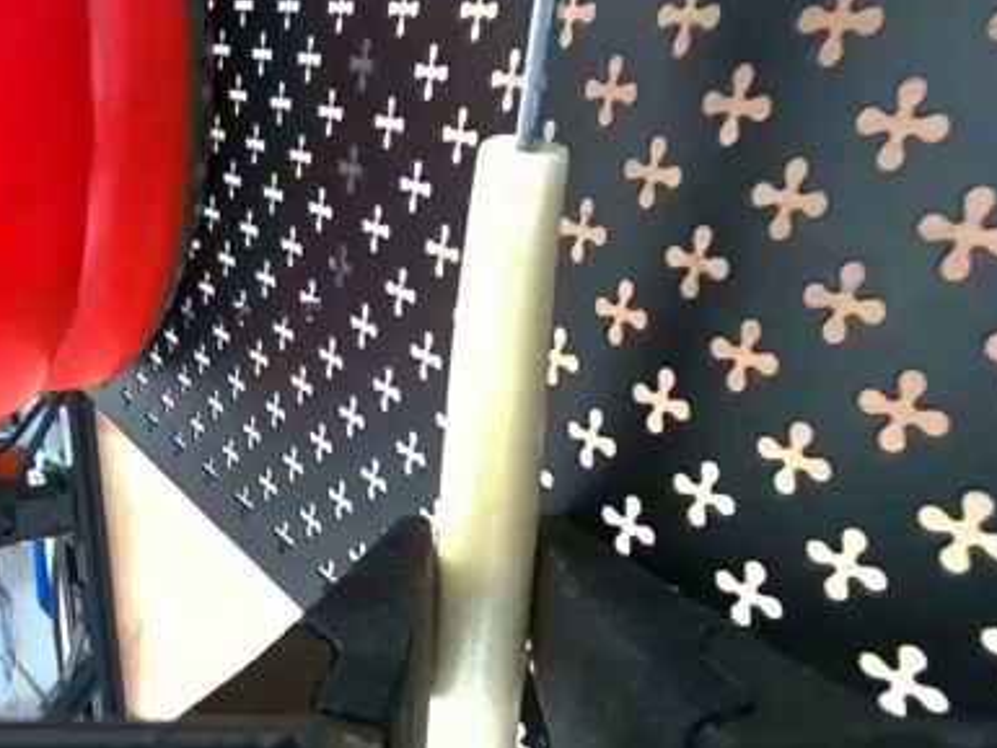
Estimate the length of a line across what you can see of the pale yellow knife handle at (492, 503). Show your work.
Actual size ≈ 1.1 cm
Endpoints: (442, 500), (537, 507)
Apparent size = √((537 − 442)² + (507 − 500)²) = 95 px
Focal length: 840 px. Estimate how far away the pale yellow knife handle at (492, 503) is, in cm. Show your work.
Depth = focal length × actual size / apparent size = 840 × 1.1 / 95 = 9.7 cm
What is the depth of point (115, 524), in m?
0.65
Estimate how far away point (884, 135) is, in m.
0.07
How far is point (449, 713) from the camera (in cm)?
9.9
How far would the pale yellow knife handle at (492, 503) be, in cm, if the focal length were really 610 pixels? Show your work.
Depth = focal length × actual size / apparent size = 610 × 1.1 / 95 = 7.1 cm
